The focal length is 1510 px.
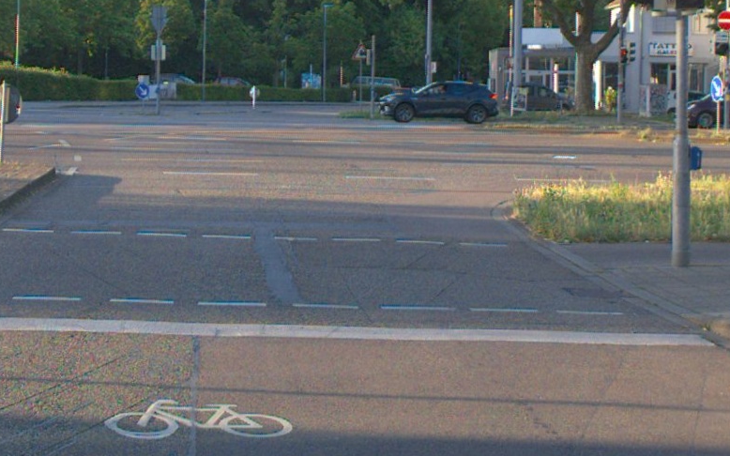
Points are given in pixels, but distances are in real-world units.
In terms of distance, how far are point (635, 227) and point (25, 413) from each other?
35.6 feet

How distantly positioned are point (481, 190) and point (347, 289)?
438 inches

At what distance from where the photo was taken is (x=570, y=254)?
15.5m

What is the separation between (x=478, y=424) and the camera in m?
7.39

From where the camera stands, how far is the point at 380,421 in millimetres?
7432

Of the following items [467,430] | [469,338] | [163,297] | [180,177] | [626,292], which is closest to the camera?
[467,430]

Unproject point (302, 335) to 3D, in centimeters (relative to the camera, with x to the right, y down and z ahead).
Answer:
(-40, 66, 982)

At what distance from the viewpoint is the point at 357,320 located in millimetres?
10696

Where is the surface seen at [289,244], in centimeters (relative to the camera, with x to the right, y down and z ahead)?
(-77, 16, 1541)

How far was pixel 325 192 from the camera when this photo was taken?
22081mm

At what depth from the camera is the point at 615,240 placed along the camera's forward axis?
54.4 ft

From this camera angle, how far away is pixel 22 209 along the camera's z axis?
697 inches

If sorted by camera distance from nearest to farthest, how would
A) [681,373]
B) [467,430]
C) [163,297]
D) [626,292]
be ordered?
[467,430]
[681,373]
[163,297]
[626,292]

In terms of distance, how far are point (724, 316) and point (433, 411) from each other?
13.5ft

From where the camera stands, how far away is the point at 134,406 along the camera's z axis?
7.66 metres

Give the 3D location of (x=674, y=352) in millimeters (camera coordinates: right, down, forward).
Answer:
(1922, 728, 9664)

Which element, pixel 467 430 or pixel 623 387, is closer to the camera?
pixel 467 430

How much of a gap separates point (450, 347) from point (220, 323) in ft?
5.93

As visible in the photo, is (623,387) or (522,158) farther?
(522,158)

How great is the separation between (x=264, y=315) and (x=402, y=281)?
2461mm

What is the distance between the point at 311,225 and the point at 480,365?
8148mm

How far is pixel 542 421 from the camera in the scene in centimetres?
753
